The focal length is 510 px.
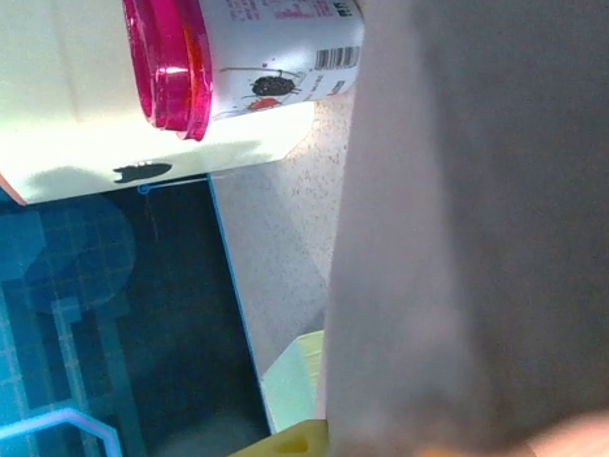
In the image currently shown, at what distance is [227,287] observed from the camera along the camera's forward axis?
0.791 metres

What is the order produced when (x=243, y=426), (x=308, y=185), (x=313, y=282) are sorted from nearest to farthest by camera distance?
(x=308, y=185)
(x=313, y=282)
(x=243, y=426)

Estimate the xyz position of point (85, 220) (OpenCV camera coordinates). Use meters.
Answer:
(-0.314, -0.011, 0.744)

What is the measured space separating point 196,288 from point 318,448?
721mm

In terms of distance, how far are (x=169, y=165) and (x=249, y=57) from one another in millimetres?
147

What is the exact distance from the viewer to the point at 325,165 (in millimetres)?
363

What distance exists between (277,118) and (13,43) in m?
0.157

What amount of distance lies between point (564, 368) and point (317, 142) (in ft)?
0.815

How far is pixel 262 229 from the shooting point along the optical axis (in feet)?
1.780

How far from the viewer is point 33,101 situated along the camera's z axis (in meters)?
0.293

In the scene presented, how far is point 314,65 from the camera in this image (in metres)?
0.267

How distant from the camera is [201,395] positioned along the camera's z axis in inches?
29.34

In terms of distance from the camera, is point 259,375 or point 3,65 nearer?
point 3,65

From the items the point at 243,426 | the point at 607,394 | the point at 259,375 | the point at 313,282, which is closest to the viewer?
the point at 607,394

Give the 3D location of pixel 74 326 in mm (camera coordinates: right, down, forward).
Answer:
(-318, 136, 711)

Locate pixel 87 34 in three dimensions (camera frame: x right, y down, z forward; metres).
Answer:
(-0.126, -0.113, 0.308)

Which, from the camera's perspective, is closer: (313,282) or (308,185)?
(308,185)

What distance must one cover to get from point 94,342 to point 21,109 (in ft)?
1.636

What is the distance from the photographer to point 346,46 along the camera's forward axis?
0.270 m

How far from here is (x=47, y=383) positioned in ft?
2.249

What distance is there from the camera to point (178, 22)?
23.1 centimetres

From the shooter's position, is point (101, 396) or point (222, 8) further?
point (101, 396)

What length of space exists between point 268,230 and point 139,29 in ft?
0.976
